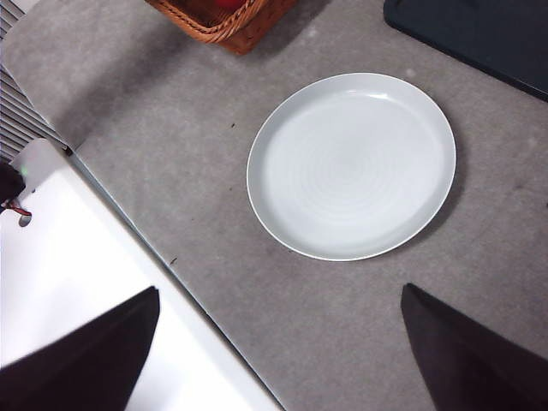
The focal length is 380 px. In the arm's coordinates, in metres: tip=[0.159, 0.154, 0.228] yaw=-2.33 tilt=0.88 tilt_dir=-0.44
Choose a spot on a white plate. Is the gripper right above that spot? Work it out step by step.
White plate: pixel (351, 163)
Going straight down, the gripper lands at: (373, 354)
Offset right in the picture ≈ -0.003 m
Offset up in the picture ≈ 0.164 m
Picture right, in the arm's axes = (cos(yaw), sin(yaw)) = (cos(-2.33), sin(-2.33)) = (-0.688, -0.725)
Picture up, in the arm's axes = (-sin(yaw), cos(yaw)) = (0.725, -0.688)
Move = offset right · picture right + offset up · picture up = -0.003 · (-0.688, -0.725) + 0.164 · (0.725, -0.688) = (0.121, -0.111) m
New position = tip + move = (0.159, 0.154) + (0.121, -0.111) = (0.280, 0.043) m
Distance to move = √(0.121² + (-0.111)²) = 0.164 m
Lined up (within 0.02 m)? 0.164 ≥ 0.02, so no
